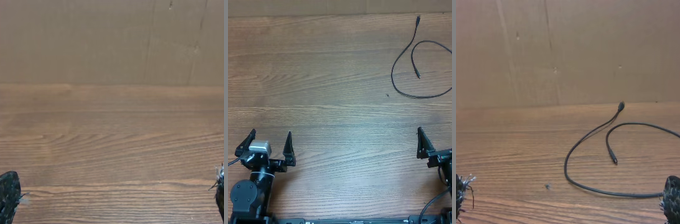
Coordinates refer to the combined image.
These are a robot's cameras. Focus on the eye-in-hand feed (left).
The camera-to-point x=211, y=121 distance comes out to 46.0 cm.
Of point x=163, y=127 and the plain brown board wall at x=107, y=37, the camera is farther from the plain brown board wall at x=107, y=37.
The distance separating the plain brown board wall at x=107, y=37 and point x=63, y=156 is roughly 36.1 cm.
